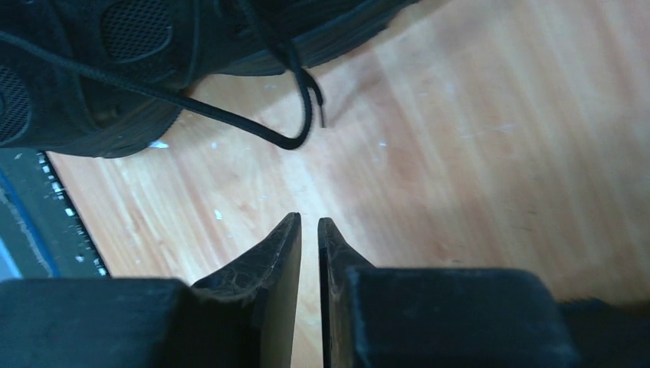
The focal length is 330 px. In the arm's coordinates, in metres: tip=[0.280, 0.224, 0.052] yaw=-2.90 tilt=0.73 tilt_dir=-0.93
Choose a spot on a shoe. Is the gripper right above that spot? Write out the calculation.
Shoe: pixel (92, 69)
Where the gripper would land: (335, 200)
Gap right in the image: about -0.065 m
Gap up in the image: about 0.065 m
Image right, in the arm's axes = (cos(yaw), sin(yaw)) = (cos(-2.90), sin(-2.90)) = (-0.971, -0.239)
Image up, in the arm's axes = (-sin(yaw), cos(yaw)) = (0.239, -0.971)
Move = gap right * image right + gap up * image up = -0.065 * (-0.971, -0.239) + 0.065 * (0.239, -0.971) = (0.079, -0.048) m
Target = tip + move = (0.280, 0.224) + (0.079, -0.048) = (0.359, 0.176) m
Distance to move = sqrt(0.079^2 + (-0.048)^2) = 0.092 m
Lined up (within 0.02 m)? 0.092 >= 0.02, so no
